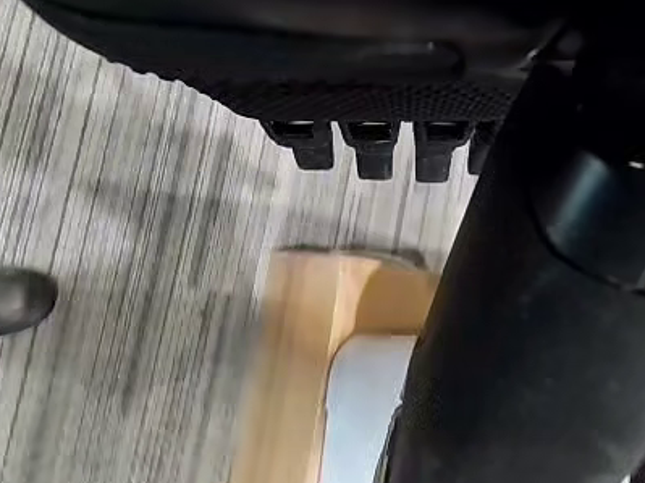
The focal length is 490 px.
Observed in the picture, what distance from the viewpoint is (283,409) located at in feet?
1.890

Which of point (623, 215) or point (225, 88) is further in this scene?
point (225, 88)

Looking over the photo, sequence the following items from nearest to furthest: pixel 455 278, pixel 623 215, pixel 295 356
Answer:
1. pixel 623 215
2. pixel 455 278
3. pixel 295 356

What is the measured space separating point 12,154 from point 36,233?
0.268 ft

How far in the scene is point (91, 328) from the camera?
0.577m

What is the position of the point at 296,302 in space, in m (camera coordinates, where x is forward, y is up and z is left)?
(0.582, -0.071, 0.028)

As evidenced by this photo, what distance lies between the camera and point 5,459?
557mm

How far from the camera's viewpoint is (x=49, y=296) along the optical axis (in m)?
0.556

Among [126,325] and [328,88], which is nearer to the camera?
[328,88]

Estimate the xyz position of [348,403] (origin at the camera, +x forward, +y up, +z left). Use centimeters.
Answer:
(47.3, -15.3, -2.6)

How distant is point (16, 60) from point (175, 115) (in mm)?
149

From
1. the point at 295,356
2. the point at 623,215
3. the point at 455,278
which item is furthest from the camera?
the point at 295,356

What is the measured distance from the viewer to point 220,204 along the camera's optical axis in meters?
0.616

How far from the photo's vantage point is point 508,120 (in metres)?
0.063

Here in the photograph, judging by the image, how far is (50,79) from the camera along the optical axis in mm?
551

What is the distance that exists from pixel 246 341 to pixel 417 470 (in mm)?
569

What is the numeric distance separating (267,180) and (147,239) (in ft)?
0.496

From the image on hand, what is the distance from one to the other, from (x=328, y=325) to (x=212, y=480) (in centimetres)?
26.2

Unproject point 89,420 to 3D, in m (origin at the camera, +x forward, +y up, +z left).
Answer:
(0.581, -0.189, 0.241)

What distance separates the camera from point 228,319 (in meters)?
0.626

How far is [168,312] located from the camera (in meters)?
0.603

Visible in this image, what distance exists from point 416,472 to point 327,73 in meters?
0.066
